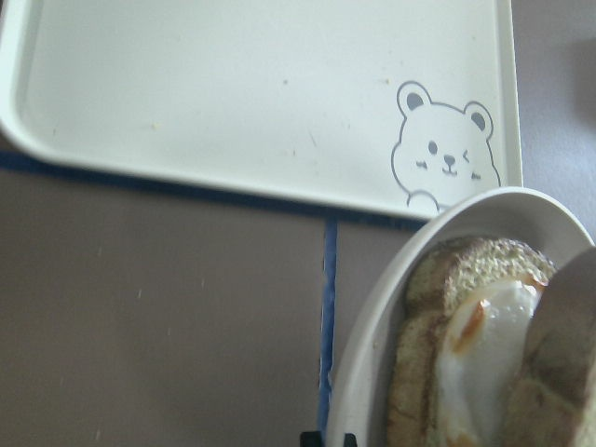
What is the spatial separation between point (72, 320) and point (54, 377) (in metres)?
0.028

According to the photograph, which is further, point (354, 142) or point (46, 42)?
point (354, 142)

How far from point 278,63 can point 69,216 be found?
16.1 cm

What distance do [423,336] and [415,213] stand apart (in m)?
0.164

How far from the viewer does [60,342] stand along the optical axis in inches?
8.52

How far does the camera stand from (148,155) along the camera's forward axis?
0.244 m

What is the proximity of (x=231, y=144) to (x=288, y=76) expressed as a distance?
66 millimetres

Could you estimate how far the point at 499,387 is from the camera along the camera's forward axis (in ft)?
0.533

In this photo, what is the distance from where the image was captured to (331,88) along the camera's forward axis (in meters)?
0.306

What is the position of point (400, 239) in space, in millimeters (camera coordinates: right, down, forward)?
(76, 10, 320)

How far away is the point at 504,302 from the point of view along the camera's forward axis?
175 millimetres

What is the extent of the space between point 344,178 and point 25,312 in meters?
0.203

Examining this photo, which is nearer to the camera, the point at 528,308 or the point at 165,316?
the point at 528,308

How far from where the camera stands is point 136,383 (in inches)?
9.04

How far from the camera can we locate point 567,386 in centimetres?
13.8

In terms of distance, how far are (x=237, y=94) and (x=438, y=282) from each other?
0.171 meters

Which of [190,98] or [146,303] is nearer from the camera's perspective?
[146,303]

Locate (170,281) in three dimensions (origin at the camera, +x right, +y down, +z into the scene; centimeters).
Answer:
(-7.2, 3.1, 24.4)

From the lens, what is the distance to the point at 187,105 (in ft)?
0.843

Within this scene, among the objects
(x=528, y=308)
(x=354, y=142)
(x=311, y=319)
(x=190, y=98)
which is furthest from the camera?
(x=354, y=142)

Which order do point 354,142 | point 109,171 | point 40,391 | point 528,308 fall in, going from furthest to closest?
point 354,142 → point 109,171 → point 40,391 → point 528,308

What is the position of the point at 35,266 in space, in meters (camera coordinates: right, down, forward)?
(-0.131, 0.020, 0.216)

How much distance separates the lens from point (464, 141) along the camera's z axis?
359 mm
